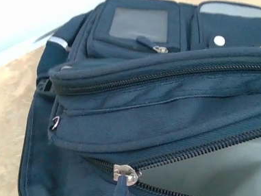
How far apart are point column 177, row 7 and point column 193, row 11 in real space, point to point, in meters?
0.024 m
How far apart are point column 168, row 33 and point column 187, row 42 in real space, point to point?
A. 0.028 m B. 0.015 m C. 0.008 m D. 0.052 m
A. 0.028 m
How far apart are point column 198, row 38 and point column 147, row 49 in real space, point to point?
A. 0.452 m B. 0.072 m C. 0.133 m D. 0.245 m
B. 0.072 m
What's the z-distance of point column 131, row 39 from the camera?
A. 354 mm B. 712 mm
A. 354 mm
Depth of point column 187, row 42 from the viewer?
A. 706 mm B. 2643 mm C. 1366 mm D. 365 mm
D. 365 mm
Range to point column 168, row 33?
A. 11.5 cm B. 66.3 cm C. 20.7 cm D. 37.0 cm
D. 37.0 cm
